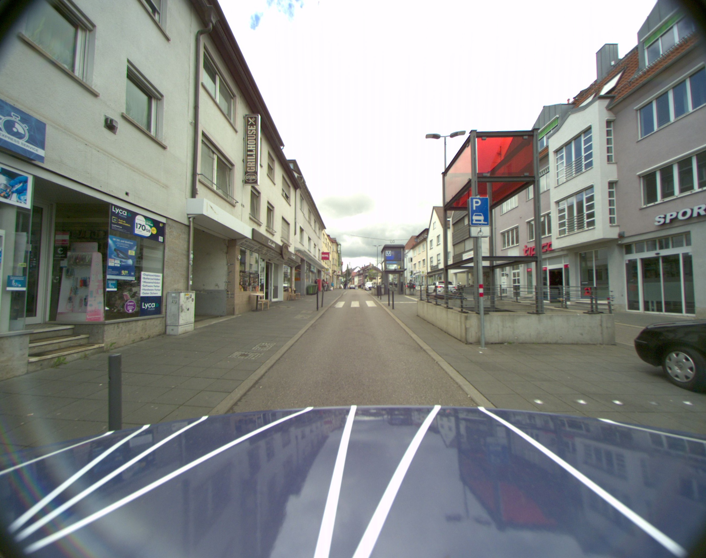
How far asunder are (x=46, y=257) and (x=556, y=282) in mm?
24904

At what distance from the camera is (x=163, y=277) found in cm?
612

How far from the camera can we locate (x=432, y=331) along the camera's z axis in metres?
7.64

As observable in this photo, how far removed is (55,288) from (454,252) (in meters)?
33.7

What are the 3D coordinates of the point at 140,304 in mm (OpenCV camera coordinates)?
(-4723, 501, 5470)

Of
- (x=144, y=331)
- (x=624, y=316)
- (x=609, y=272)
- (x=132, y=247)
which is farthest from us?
(x=609, y=272)

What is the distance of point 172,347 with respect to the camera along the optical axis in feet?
18.4

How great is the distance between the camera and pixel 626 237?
11404 millimetres

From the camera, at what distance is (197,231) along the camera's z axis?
7.69 m

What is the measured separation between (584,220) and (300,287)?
2038cm

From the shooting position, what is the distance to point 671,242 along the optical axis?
33.1ft

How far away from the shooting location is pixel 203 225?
7.30 m

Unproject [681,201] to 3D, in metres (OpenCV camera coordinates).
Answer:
(12.48, -3.05, 9.47)

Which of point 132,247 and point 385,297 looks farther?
point 385,297

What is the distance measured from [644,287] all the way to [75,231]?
2096 cm

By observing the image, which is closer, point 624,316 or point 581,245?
point 624,316

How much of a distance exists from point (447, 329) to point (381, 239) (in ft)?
105

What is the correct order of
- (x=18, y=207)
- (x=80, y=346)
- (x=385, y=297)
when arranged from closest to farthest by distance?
(x=18, y=207), (x=80, y=346), (x=385, y=297)

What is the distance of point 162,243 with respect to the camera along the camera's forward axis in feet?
19.9

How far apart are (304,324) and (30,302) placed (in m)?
6.35

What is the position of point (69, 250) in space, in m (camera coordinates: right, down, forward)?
(-5.61, -0.61, 4.88)

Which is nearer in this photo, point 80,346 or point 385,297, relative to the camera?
point 80,346

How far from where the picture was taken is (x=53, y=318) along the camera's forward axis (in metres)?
4.74
